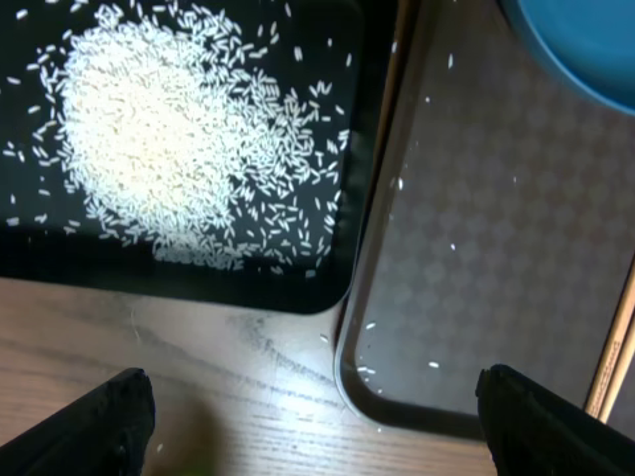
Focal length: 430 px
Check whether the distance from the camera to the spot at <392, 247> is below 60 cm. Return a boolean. true
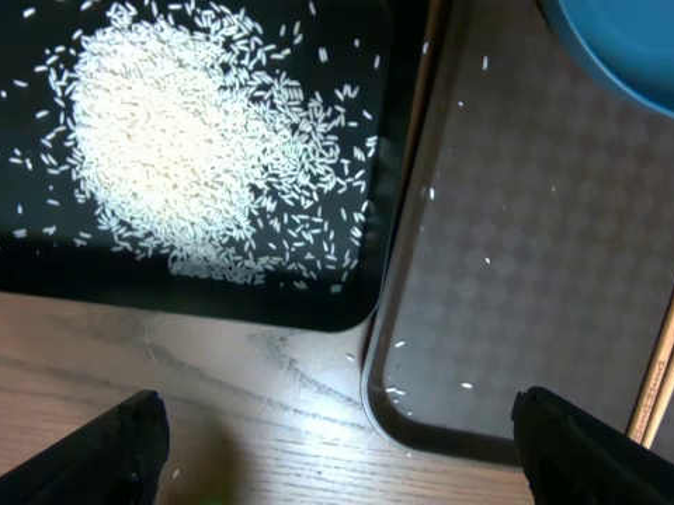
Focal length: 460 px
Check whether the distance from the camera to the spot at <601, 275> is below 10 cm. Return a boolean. false
